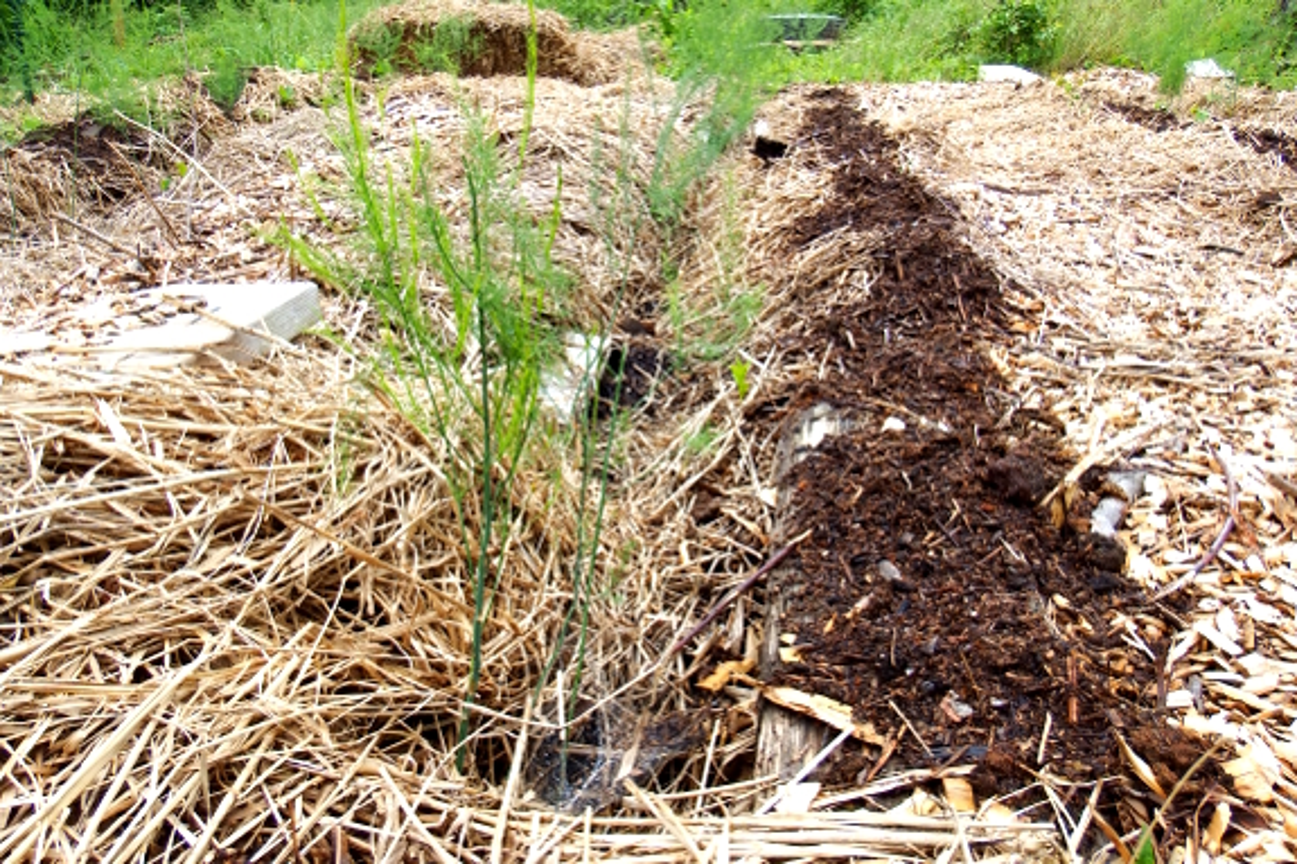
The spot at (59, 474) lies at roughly 1.055 m from the camera.
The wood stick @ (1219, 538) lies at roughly 1.151 m from the camera.
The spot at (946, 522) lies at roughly 1.155 m from the camera.
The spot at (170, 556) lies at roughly 1.019 m from the camera.
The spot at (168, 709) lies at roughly 0.906 m from the camera.
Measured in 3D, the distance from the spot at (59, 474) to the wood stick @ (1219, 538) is 1.183 m.
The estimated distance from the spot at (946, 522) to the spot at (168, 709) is 0.772 m.
